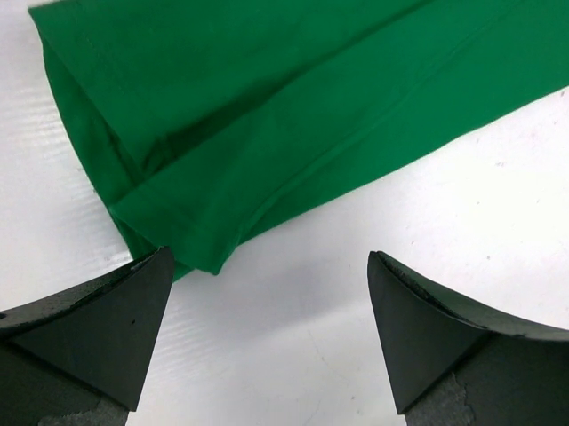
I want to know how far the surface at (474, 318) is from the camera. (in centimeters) 7.8
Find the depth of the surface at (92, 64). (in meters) 0.162
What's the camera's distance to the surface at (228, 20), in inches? 7.0
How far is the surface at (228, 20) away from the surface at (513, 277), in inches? 11.9
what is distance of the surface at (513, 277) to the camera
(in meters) 0.300
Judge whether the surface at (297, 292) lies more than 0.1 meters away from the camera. Yes.
